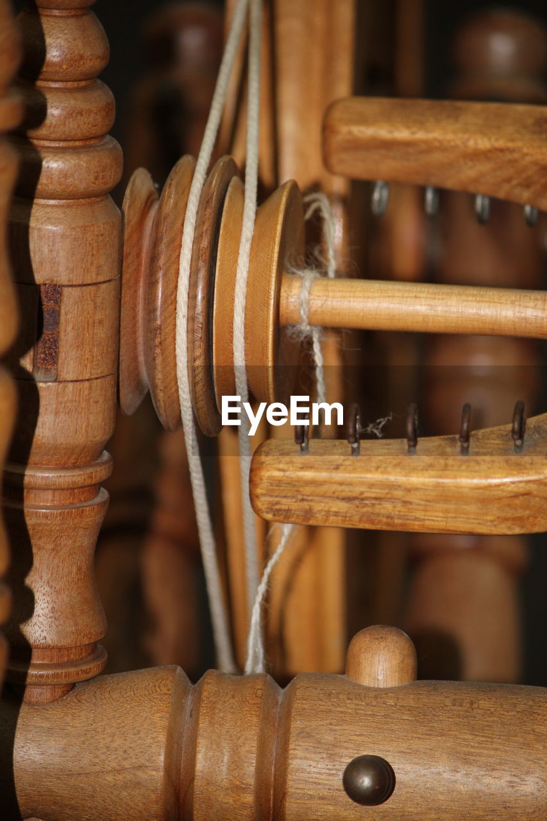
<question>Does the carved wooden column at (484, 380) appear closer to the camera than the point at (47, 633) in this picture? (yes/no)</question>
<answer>no</answer>
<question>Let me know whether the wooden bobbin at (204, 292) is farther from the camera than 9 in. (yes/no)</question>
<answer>yes</answer>
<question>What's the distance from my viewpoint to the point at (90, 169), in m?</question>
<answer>Maybe 0.460 m.</answer>
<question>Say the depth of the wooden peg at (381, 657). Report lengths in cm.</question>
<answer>Looks like 47.9 cm.</answer>
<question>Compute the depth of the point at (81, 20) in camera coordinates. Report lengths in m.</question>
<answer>It's about 0.461 m away.</answer>
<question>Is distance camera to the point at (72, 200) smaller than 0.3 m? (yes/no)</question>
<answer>no</answer>
